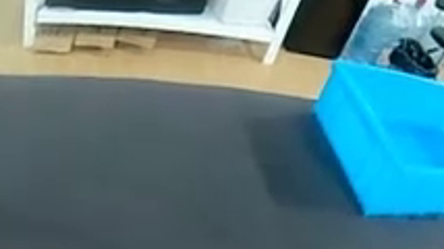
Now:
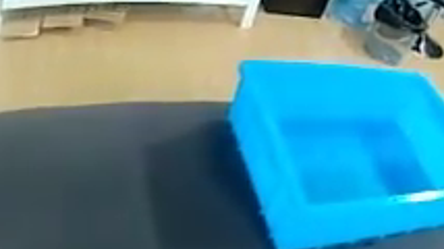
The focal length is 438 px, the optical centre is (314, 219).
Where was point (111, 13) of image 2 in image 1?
[141, 38]
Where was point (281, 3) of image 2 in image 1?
[301, 43]
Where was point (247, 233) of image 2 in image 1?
[339, 196]
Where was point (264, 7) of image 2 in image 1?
[286, 45]
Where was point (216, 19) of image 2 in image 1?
[240, 53]
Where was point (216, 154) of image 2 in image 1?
[305, 135]
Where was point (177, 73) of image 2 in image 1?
hidden
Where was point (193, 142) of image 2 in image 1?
[286, 123]
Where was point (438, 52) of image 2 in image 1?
out of view
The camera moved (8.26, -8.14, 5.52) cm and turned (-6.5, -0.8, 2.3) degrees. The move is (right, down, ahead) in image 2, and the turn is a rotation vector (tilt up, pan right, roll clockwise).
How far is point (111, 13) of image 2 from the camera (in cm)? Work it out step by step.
Match in image 1: (141, 38)
Lens distortion: too large to triangulate
Estimated depth ~ 147.7 cm
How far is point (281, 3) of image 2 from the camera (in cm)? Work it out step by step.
Match in image 1: (301, 43)
Lens distortion: too large to triangulate
Estimated depth ~ 190.9 cm
